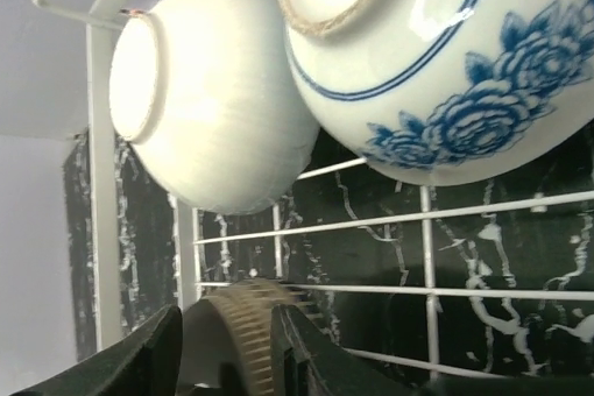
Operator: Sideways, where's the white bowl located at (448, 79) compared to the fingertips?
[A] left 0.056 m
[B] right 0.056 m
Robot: [B] right 0.056 m
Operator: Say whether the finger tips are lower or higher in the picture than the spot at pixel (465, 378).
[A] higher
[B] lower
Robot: [A] higher
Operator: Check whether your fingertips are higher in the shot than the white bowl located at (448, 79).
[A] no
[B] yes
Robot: [A] no
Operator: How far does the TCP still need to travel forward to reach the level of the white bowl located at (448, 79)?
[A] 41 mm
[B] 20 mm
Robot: [B] 20 mm
